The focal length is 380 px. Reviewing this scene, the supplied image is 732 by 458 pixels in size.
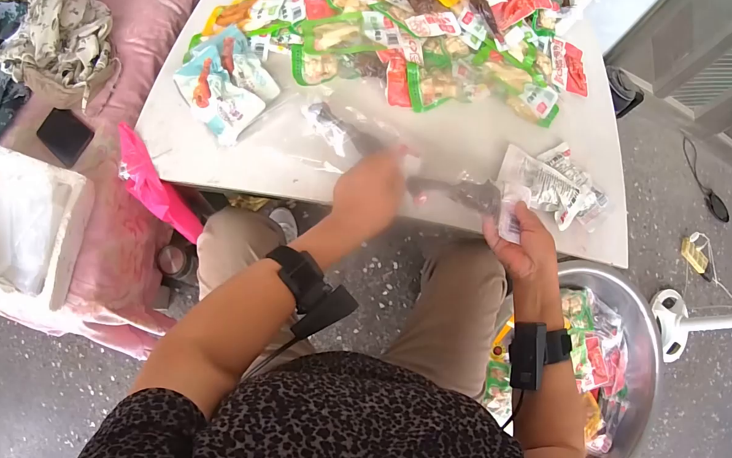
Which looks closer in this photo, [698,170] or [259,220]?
[259,220]

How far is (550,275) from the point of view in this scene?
1.261 ft

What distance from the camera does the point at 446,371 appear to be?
0.471 meters

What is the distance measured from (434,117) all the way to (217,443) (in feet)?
1.585

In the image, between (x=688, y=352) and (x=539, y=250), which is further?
(x=688, y=352)

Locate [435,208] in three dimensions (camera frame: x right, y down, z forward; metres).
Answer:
(0.079, -0.024, 0.426)

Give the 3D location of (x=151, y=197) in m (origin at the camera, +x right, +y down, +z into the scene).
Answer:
(-0.291, -0.050, 0.452)

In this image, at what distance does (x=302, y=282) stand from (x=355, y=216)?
0.087 meters

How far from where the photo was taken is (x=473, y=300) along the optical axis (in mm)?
482

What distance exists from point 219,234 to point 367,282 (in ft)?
1.674

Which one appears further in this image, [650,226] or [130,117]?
[650,226]

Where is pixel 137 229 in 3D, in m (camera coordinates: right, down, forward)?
(-0.413, -0.009, 0.590)

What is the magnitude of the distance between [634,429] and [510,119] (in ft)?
3.279

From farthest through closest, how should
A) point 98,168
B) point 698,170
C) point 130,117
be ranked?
point 698,170 > point 130,117 > point 98,168

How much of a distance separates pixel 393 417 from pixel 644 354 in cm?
106.1

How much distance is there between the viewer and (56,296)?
40.4cm

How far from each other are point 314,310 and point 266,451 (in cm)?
18.3

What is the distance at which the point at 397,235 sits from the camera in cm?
95.7

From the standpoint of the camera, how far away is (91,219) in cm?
48.1

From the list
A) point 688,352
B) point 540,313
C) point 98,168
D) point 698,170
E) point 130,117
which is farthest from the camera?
point 698,170

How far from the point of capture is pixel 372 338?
887 millimetres

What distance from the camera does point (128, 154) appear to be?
1.507 ft

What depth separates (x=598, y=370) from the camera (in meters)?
0.825
